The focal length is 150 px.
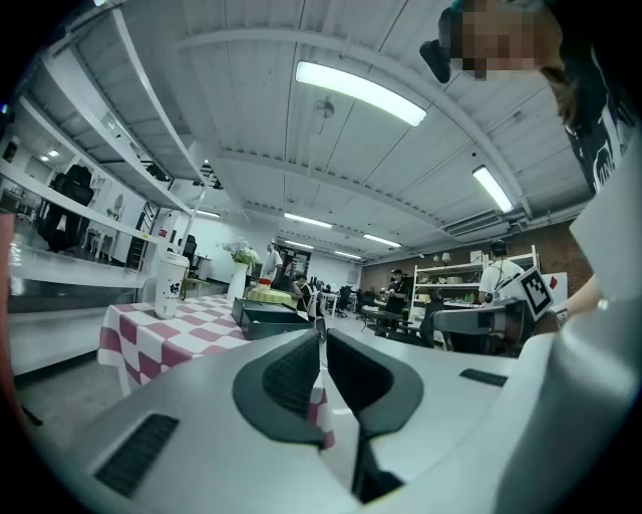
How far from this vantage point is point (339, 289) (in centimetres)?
493.0

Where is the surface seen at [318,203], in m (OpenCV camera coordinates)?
(-0.066, -1.286, 3.595)

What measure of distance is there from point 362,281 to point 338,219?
8.306 ft

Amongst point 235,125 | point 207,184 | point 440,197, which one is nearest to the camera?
point 207,184

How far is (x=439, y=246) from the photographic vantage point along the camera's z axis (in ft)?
12.953

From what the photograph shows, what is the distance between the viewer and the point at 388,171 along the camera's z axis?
85.73 inches

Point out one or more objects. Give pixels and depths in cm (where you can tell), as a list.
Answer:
- green box (271, 319): 56.5 cm
- checked tabletop (166, 339)
- paper cup (171, 284)

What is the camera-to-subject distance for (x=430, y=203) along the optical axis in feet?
8.600

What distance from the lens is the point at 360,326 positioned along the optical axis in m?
3.949

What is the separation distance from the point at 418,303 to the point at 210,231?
6.817 m

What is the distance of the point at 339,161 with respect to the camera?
221.1 centimetres

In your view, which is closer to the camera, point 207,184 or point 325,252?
point 207,184

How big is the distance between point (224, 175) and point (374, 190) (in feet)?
10.040

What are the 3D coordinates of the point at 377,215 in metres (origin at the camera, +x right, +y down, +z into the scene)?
(1.403, -1.006, 3.575)

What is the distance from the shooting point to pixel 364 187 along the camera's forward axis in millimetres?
2658

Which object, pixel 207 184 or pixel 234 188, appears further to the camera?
pixel 234 188

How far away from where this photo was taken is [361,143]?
1.791 metres

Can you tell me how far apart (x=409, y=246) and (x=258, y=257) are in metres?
5.366
